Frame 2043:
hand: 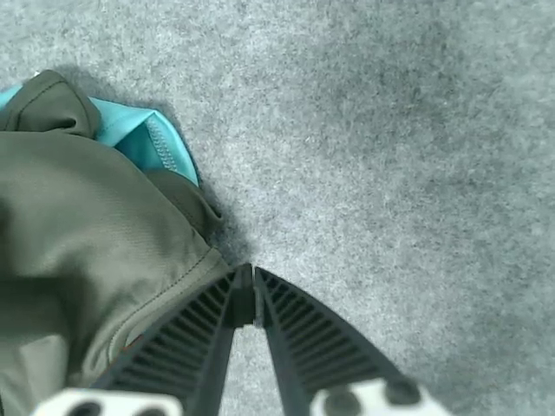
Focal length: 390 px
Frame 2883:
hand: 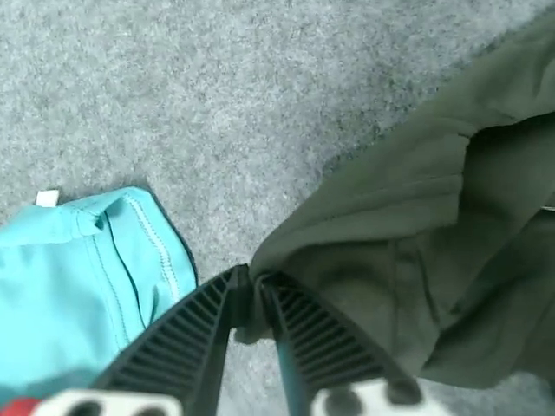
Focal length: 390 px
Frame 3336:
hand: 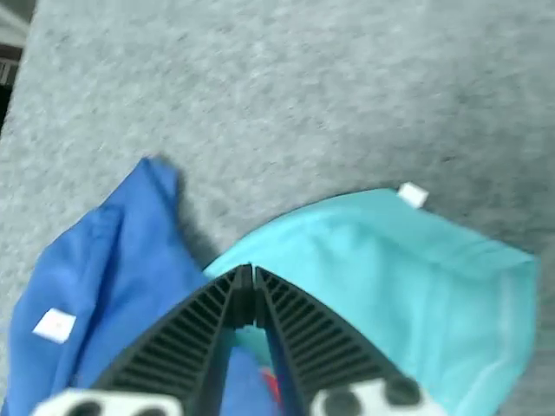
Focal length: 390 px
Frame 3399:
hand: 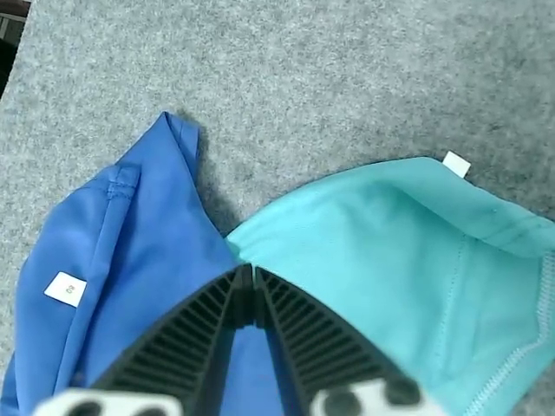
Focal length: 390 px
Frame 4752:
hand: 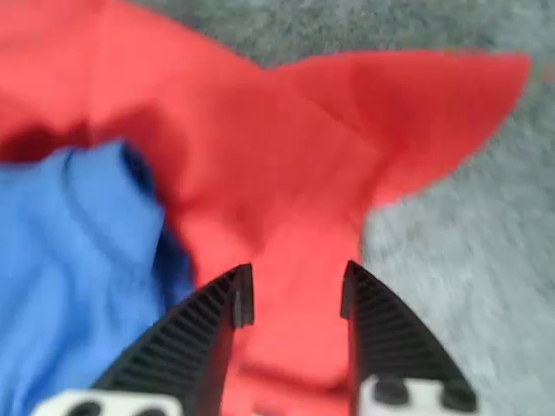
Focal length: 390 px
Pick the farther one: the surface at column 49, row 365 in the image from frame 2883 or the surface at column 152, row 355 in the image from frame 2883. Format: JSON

{"result": "surface at column 49, row 365 in the image from frame 2883"}

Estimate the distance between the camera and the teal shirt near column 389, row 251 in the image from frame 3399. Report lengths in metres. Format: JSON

{"result_m": 0.202}

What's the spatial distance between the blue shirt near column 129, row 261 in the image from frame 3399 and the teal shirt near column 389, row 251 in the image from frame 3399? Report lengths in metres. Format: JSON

{"result_m": 0.143}

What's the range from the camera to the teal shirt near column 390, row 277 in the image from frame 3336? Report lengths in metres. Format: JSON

{"result_m": 0.211}

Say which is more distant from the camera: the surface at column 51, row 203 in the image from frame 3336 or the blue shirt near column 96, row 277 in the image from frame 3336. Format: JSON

{"result": "surface at column 51, row 203 in the image from frame 3336"}

